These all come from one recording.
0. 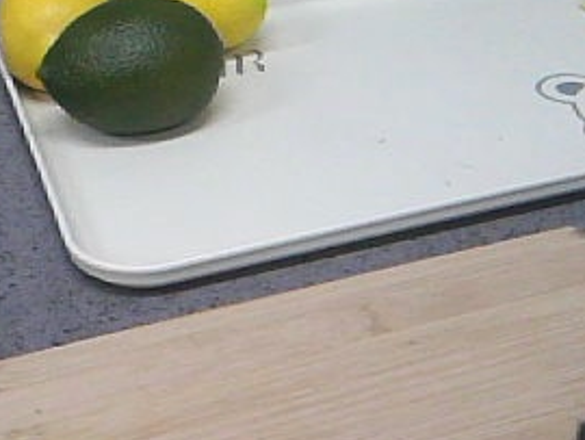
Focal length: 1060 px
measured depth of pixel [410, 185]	18.3 inches
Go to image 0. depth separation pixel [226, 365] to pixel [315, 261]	2.9 inches
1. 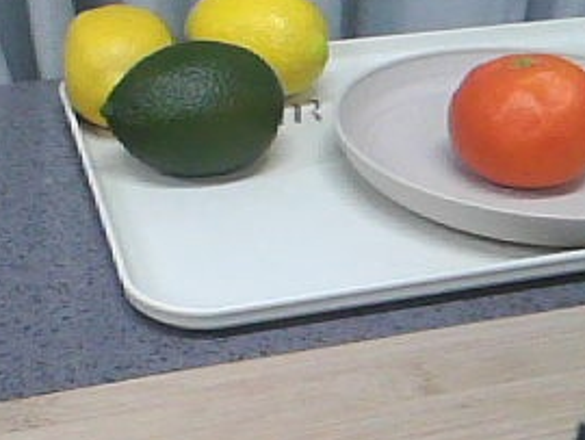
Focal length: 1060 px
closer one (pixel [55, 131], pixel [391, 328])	pixel [391, 328]
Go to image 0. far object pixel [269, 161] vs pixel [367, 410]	pixel [269, 161]
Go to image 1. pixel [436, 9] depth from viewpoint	27.7 inches
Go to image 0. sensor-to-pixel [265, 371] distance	13.4 inches
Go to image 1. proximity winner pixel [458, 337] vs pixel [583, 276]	pixel [458, 337]
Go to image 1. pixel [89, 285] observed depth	17.0 inches
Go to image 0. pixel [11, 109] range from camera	21.0 inches
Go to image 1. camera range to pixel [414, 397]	14.1 inches
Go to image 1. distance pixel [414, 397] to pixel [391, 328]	2.3 inches
